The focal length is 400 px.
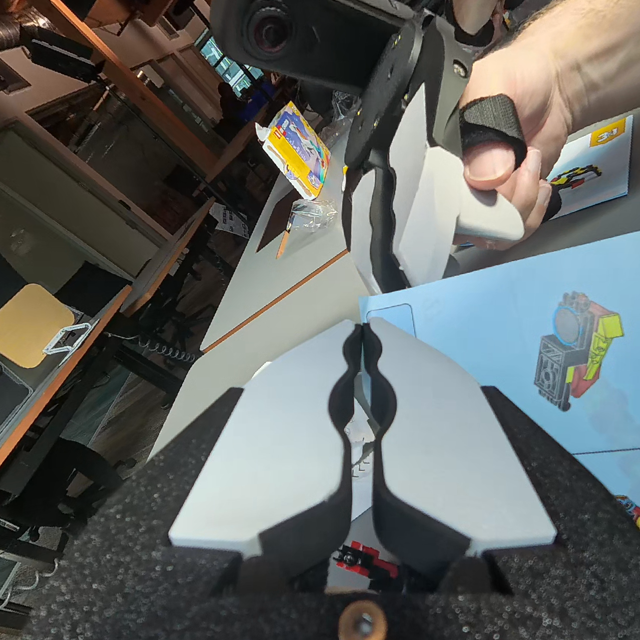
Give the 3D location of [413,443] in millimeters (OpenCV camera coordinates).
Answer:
(19, 25, 77)

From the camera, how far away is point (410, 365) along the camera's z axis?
0.10 metres

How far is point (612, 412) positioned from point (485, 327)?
4.6cm

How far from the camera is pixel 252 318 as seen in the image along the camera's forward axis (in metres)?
0.66

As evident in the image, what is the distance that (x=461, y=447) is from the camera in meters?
0.07

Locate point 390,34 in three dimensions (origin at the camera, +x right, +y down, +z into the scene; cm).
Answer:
(3.7, -14.3, 21.3)

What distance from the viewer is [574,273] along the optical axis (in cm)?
12.4

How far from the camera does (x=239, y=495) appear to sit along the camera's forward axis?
0.07m

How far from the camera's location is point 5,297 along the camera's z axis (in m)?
1.84

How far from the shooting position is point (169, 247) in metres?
2.92

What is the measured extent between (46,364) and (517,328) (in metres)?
2.21

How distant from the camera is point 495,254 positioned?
32.5cm

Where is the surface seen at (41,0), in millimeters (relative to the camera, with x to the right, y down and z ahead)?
(-2573, -2977, 4411)

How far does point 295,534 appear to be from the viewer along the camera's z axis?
65mm

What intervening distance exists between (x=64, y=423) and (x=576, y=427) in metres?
1.92

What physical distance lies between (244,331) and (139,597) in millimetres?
591

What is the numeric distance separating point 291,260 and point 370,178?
50.2cm
